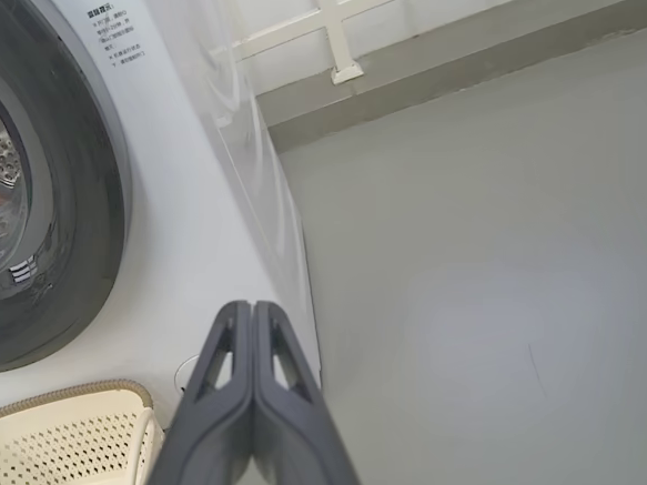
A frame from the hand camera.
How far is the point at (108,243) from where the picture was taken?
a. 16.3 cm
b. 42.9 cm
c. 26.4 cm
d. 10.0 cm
b
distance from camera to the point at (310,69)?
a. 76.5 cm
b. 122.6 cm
b
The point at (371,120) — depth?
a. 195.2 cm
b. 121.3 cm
b
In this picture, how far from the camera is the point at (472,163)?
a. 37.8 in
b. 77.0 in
a
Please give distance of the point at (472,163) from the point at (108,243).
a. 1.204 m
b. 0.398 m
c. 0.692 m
c
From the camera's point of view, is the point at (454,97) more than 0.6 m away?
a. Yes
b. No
a
